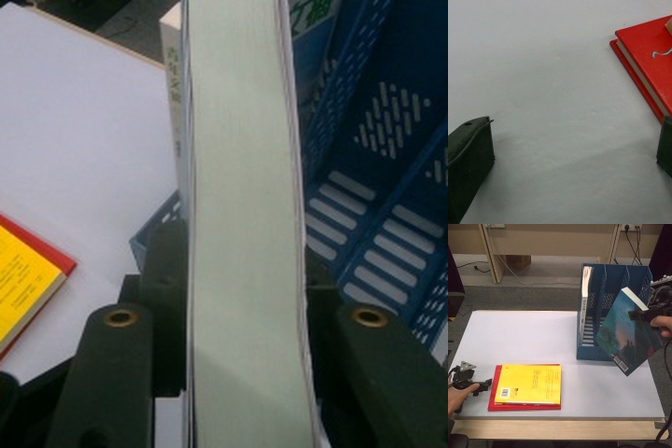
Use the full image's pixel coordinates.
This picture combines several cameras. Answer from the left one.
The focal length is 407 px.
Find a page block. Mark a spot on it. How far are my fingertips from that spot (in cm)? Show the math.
Where the fingertips would meet: pixel (214, 248), depth ≈ 11.2 cm
Page block: pixel (241, 232), depth ≈ 7.5 cm
Forward = object depth - fingertip depth = 7.5 - 11.2 = -3.7 cm
Right of the fingertips ≈ 0.2 cm
Down from the fingertips ≈ -0.5 cm
Straight-line distance = √(forward² + right² + down²) = √((-3.7)² + 0.2² + (-0.5)²) = 3.7 cm
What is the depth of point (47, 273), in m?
0.42
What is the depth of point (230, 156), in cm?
7.8
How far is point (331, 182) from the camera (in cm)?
48.7
